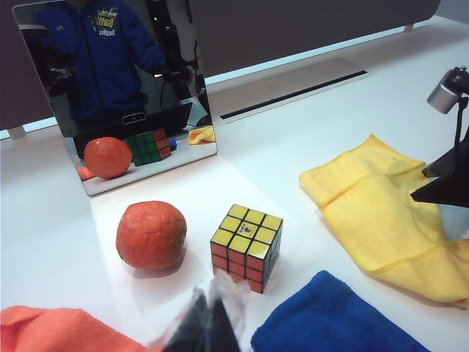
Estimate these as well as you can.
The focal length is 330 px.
> Along the gripper's forward direction, how far do the fingertips have left to the blue cloth at 344,315? Measure in millimetres. Number only.
140
> Compute the lateral displacement of the orange fruit at 152,235 from the center of the fingertips. Measure in millimetres. Number only. Use signs: + is left.
+76
> In the wrist camera's image, what's the vertical gap between the blue cloth at 344,315 and the gripper's pointing direction? Measure in millimetres. Number only. Use signs: + is up.
-176
> Is the gripper going to be short of the orange fruit at 152,235 even after moving 100 millimeters in the direction it points?
yes
